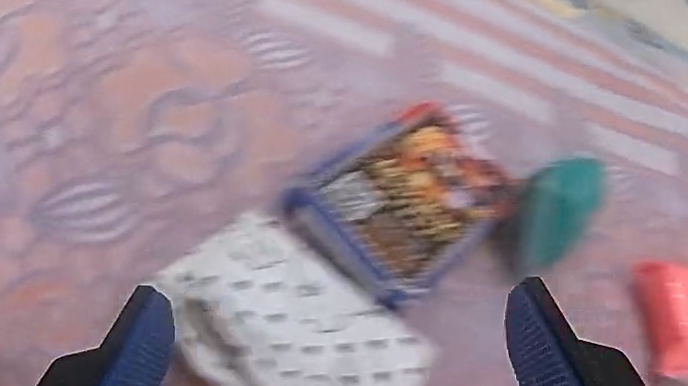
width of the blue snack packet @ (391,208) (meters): 0.059
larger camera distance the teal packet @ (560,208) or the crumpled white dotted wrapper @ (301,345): teal packet
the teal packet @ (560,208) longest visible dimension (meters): 0.058
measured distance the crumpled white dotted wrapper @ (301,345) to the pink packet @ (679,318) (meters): 0.177
